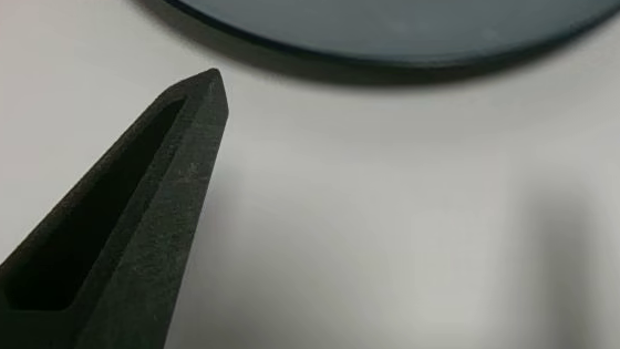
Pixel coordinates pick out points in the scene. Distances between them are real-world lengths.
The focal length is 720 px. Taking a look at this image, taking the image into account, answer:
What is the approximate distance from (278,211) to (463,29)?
80 mm

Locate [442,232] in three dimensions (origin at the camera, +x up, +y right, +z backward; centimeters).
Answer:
(-1.6, 3.7, -19.5)

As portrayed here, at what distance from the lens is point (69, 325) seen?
82mm

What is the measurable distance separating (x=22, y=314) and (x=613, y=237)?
0.157 metres

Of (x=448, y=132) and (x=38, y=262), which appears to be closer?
(x=38, y=262)

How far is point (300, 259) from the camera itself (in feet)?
0.635

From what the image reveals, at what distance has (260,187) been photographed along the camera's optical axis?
8.09 inches

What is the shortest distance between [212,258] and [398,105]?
70mm

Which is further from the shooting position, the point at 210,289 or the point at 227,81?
the point at 227,81

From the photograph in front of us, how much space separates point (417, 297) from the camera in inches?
7.33

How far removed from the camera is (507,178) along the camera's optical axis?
203mm

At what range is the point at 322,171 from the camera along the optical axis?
0.207 meters

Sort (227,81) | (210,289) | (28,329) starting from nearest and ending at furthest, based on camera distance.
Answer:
1. (28,329)
2. (210,289)
3. (227,81)

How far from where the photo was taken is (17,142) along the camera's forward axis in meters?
0.219

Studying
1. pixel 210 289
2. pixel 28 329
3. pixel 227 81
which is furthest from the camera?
pixel 227 81

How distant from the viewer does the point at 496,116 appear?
0.214 m

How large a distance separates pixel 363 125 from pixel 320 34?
3.0 centimetres

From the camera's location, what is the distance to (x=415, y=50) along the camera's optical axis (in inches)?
8.32

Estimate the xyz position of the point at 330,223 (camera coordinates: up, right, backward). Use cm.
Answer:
(-1.3, 0.6, -19.9)

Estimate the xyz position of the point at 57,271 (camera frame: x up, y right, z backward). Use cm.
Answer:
(-1.1, -3.0, -9.4)

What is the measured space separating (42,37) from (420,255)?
137mm

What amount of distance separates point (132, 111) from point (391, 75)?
78 mm
